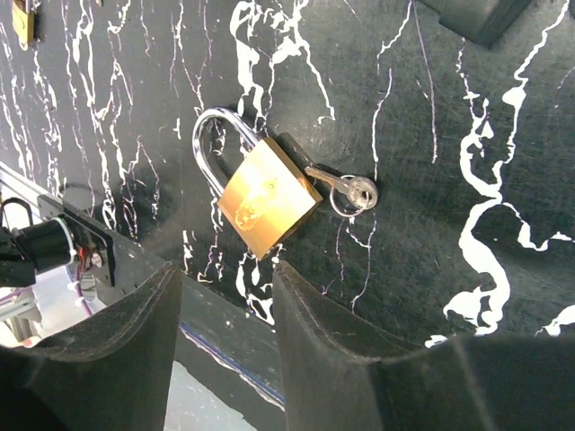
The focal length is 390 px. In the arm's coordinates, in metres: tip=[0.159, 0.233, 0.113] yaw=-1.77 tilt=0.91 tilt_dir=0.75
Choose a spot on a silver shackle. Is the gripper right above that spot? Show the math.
Silver shackle: pixel (220, 112)
Going straight down, the gripper lands at: (348, 200)
Gap right in the image ≈ -0.091 m
Gap up in the image ≈ 0.040 m
Image right, in the arm's axes = (cos(yaw), sin(yaw)) = (cos(-1.77), sin(-1.77)) = (-0.198, -0.980)
Image up, in the arm's axes = (-sin(yaw), cos(yaw)) = (0.980, -0.198)
Move = gap right × image right + gap up × image up = -0.091 × (-0.198, -0.980) + 0.040 × (0.980, -0.198) = (0.057, 0.081) m
Goal = tip + move = (0.159, 0.233) + (0.057, 0.081) = (0.216, 0.314) m
Length of the move = √(0.057² + 0.081²) = 0.099 m
Lined up (within 0.02 m)? 0.099 ≥ 0.02, so no
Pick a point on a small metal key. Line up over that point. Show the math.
Small metal key: pixel (352, 186)
Going straight down, the gripper lands at: (348, 200)
Gap right in the image ≈ 0.004 m
Gap up in the image ≈ 0.010 m
Image right, in the arm's axes = (cos(yaw), sin(yaw)) = (cos(-1.77), sin(-1.77)) = (-0.198, -0.980)
Image up, in the arm's axes = (-sin(yaw), cos(yaw)) = (0.980, -0.198)
Move = gap right × image right + gap up × image up = 0.004 × (-0.198, -0.980) + 0.010 × (0.980, -0.198) = (0.009, -0.006) m
Goal = tip + move = (0.159, 0.233) + (0.009, -0.006) = (0.168, 0.227) m
Length of the move = √(0.009² + (-0.006)²) = 0.011 m
Lined up before the move (within 0.02 m)? 0.011 < 0.02, so yes
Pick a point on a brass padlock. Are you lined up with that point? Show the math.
Brass padlock: pixel (268, 197)
Going straight down, the gripper lands at: (348, 200)
Gap right in the image ≈ -0.043 m
Gap up in the image ≈ -0.005 m
Image right, in the arm's axes = (cos(yaw), sin(yaw)) = (cos(-1.77), sin(-1.77)) = (-0.198, -0.980)
Image up, in the arm's axes = (-sin(yaw), cos(yaw)) = (0.980, -0.198)
Move = gap right × image right + gap up × image up = -0.043 × (-0.198, -0.980) + (-0.005) × (0.980, -0.198) = (0.004, 0.043) m
Goal = tip + move = (0.159, 0.233) + (0.004, 0.043) = (0.163, 0.276) m
Length of the move = √(0.004² + 0.043²) = 0.043 m
Lined up (within 0.02 m)? 0.043 ≥ 0.02, so no
